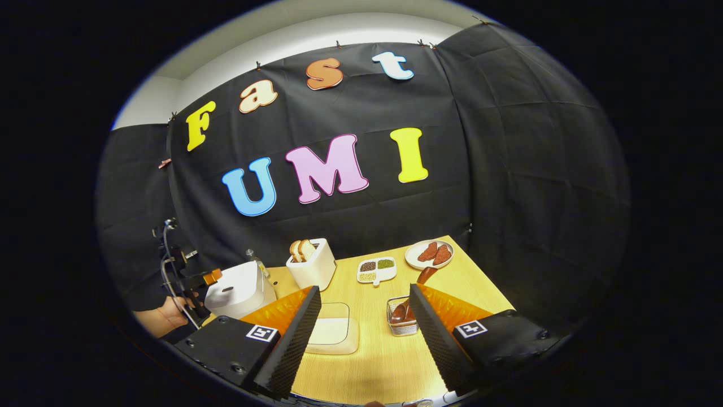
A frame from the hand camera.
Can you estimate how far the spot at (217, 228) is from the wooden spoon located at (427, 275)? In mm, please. 1034
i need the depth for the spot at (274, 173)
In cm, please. 81.8
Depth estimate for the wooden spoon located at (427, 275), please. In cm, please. 38.8
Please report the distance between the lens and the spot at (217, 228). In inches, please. 29.9
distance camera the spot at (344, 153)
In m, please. 0.822
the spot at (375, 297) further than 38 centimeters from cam yes
